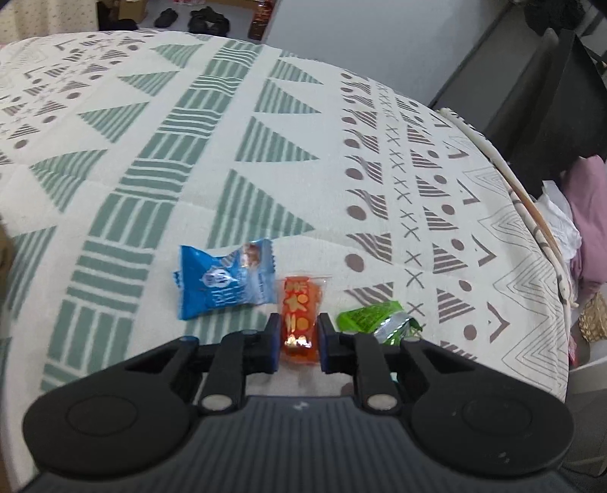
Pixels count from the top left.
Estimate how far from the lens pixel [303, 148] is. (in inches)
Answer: around 9.8 inches
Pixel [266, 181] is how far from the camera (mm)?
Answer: around 216 millimetres
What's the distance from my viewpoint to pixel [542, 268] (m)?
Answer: around 0.248 metres
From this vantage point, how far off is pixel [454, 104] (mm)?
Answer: around 1091 millimetres
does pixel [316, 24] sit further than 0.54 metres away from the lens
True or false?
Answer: true
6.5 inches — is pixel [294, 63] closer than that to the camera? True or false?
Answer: false
